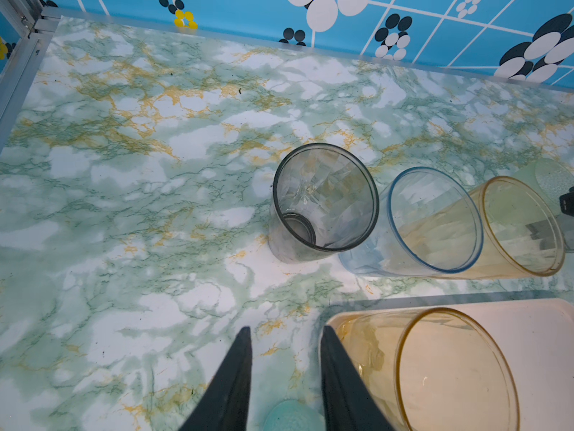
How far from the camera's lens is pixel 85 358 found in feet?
0.79

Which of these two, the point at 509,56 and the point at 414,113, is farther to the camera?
the point at 509,56

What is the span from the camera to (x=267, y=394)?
264 mm

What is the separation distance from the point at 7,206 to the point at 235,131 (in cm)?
27.6

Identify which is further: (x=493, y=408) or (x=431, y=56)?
(x=431, y=56)

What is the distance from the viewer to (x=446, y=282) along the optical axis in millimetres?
343

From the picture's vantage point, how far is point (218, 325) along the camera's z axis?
0.27m

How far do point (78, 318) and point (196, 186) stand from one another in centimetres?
17.8

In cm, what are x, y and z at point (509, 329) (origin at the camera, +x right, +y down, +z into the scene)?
(29.5, 14.2, 33.5)

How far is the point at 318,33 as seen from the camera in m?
0.45

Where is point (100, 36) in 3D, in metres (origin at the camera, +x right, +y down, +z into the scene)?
(-0.291, -0.261, 0.355)

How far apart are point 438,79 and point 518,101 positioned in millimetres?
192

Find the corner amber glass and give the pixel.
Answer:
(448, 373)

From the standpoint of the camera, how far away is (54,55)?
33.0 centimetres

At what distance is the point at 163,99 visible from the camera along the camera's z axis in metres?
0.34

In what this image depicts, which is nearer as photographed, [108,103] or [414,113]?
[108,103]

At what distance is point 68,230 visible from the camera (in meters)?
0.27

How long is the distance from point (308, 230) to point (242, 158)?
0.13 m
